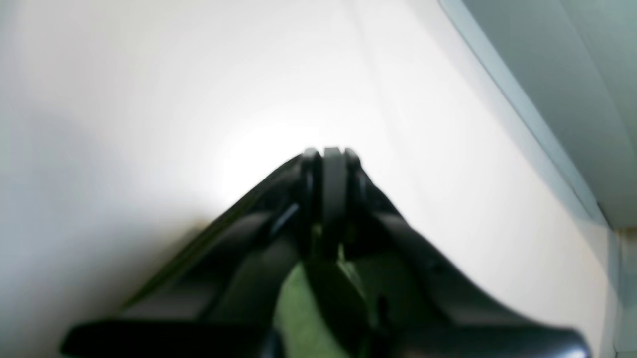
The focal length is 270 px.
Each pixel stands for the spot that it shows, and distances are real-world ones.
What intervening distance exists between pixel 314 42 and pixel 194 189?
184 mm

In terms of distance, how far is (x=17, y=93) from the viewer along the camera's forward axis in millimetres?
142

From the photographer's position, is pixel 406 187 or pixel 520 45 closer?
pixel 406 187

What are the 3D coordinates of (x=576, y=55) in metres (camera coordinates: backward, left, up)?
(-0.408, -0.388, 0.194)

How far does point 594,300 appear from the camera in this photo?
43.0 centimetres

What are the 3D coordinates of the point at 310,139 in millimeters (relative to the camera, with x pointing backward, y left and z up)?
(-230, 11, 36)

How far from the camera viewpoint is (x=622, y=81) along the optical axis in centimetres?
40.2

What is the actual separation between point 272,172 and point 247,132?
35 millimetres

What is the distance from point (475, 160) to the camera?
1.149ft

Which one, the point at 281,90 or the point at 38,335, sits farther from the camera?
the point at 281,90

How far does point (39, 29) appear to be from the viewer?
15.5cm

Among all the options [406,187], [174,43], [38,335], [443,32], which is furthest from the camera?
[443,32]

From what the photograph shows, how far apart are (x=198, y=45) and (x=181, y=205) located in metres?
0.12

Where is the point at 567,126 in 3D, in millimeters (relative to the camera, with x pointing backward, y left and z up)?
(-483, -440, 101)

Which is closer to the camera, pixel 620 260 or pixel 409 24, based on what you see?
pixel 409 24

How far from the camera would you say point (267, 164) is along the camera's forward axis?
20.5 cm

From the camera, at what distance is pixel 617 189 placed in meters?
0.52

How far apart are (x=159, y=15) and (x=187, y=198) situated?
13.7cm

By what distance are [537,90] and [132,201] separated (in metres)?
0.60

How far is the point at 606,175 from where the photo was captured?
20.07 inches

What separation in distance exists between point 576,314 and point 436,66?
412 mm

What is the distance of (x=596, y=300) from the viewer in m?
0.43

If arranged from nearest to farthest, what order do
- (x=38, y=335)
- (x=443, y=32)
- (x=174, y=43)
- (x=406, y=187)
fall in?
(x=38, y=335)
(x=174, y=43)
(x=406, y=187)
(x=443, y=32)
